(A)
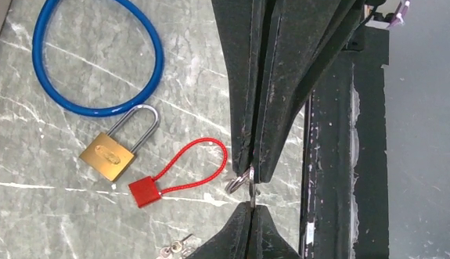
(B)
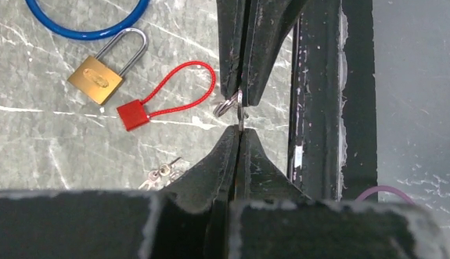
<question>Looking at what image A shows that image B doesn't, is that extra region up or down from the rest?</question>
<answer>up</answer>
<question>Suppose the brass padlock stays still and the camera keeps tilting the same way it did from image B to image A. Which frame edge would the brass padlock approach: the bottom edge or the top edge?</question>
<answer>the bottom edge</answer>
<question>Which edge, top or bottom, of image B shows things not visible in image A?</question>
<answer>bottom</answer>
